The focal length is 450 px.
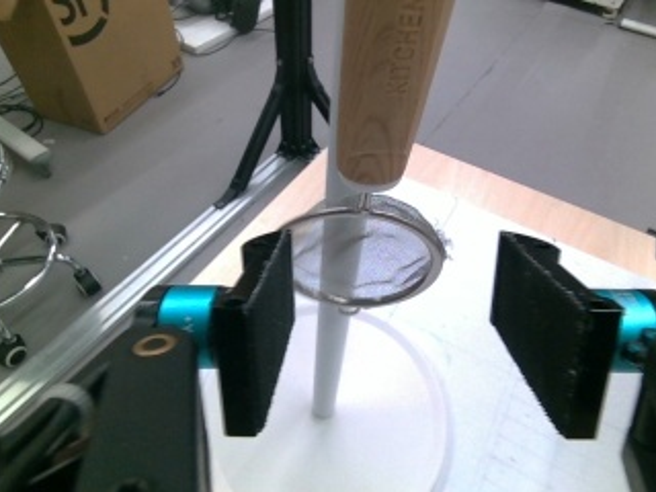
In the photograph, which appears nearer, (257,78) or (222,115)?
(222,115)

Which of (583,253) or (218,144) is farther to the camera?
(218,144)

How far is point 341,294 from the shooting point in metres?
0.22

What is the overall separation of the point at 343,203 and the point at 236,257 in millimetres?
331

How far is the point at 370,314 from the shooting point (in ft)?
1.40

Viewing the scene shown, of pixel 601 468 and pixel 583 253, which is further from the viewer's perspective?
pixel 583 253

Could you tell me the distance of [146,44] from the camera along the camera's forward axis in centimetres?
167.3

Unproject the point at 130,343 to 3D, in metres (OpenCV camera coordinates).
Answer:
(-0.032, 0.016, 0.075)

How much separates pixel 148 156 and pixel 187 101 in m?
0.35

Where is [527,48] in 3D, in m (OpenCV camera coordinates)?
(1.010, -1.000, 2.182)

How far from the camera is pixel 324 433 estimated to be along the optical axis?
1.182 feet

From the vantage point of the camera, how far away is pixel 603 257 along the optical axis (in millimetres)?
514

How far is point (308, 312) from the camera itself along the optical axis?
1.430 ft

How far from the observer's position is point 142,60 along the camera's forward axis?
5.520 feet

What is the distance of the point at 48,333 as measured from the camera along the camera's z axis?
3.677 ft

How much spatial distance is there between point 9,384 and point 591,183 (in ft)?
5.89

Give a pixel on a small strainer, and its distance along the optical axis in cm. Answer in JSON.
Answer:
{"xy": [370, 257], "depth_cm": 20.8}

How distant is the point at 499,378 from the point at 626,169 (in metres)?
1.57
